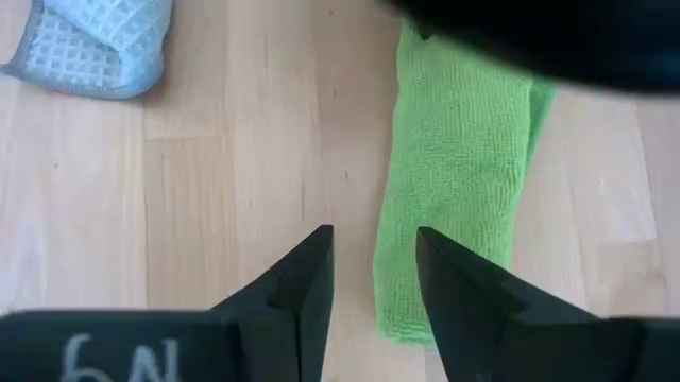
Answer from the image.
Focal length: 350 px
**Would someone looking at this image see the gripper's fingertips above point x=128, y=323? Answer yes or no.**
Yes.

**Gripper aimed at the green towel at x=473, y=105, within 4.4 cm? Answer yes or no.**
no

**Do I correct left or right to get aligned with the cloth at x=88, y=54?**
left

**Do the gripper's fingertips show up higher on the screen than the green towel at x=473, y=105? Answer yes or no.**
No.

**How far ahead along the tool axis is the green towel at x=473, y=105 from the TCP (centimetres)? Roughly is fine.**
About 8 cm.

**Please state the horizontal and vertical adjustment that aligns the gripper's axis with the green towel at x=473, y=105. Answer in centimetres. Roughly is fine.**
6 cm to the right; 4 cm up.

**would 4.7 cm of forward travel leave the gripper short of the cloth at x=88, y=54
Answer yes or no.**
yes

